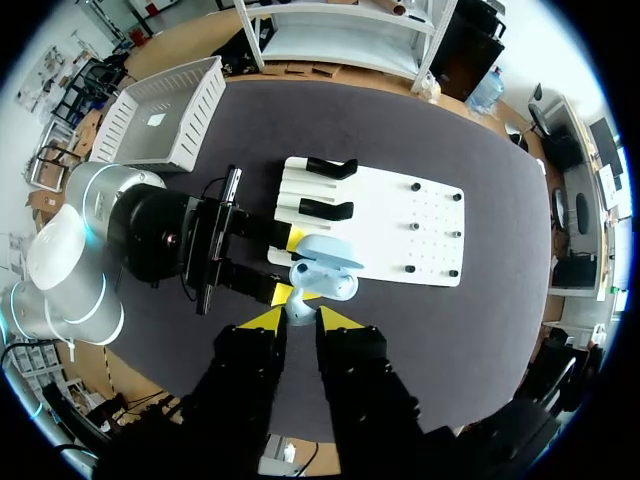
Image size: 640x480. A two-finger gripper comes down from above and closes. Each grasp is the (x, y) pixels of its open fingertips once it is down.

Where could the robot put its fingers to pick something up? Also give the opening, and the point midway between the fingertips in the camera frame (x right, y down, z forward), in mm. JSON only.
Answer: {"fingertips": [[296, 205], [355, 218]], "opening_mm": 82, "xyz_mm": [24, -29, 282]}

